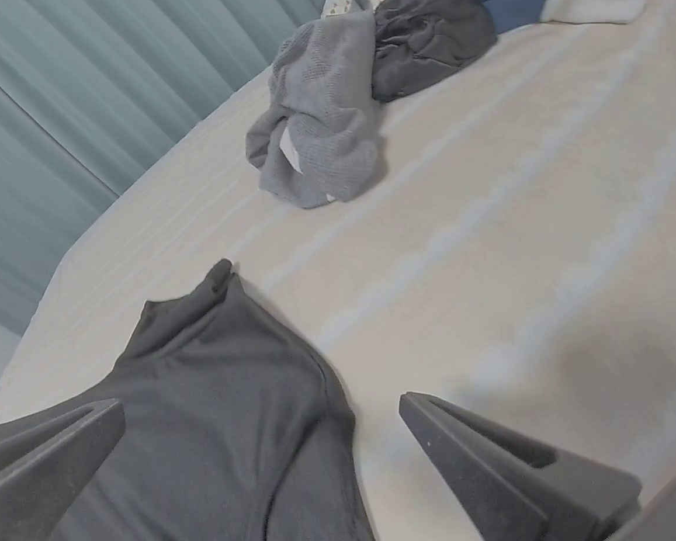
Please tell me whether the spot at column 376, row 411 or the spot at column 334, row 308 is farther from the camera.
the spot at column 334, row 308
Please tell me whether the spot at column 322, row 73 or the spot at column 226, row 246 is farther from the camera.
the spot at column 226, row 246
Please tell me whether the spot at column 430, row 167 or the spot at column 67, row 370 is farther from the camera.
the spot at column 67, row 370
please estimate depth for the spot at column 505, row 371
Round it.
14cm
